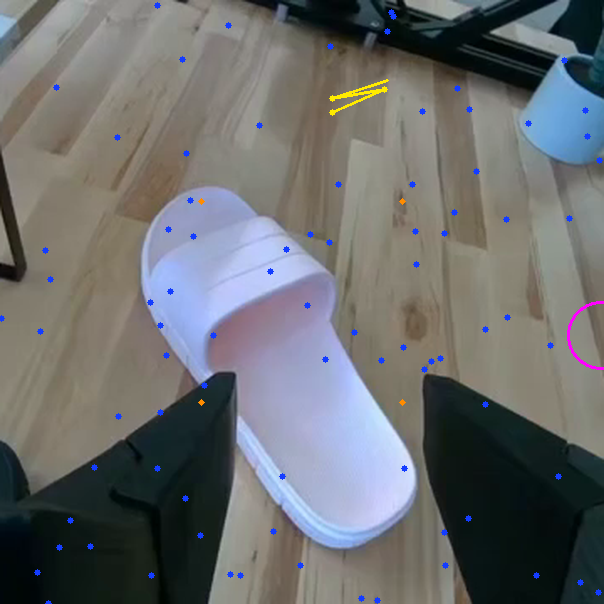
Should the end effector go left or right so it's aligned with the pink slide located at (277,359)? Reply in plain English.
Left, as far as I can tell.
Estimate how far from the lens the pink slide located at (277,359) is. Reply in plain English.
Depth: 34.4 centimetres.
